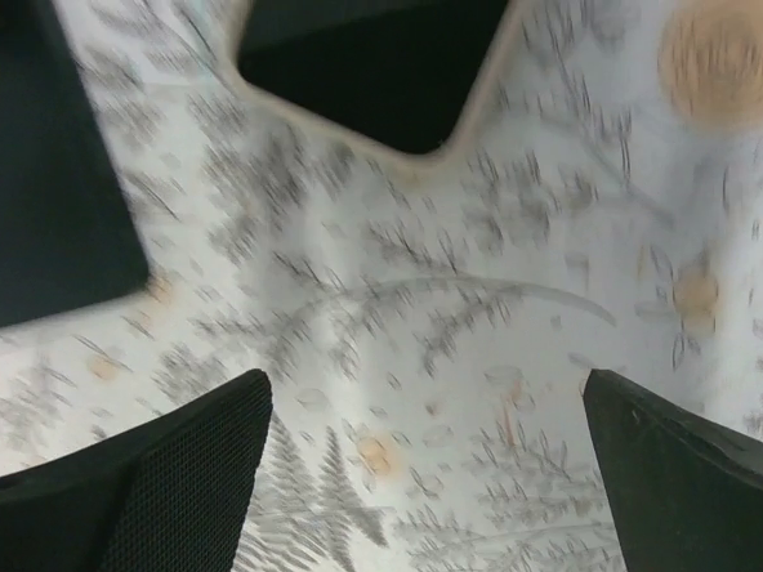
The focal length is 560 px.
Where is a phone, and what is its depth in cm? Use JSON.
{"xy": [375, 70], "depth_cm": 15.7}
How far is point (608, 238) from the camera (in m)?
0.16
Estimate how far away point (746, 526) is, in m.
0.08
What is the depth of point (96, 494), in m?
0.07
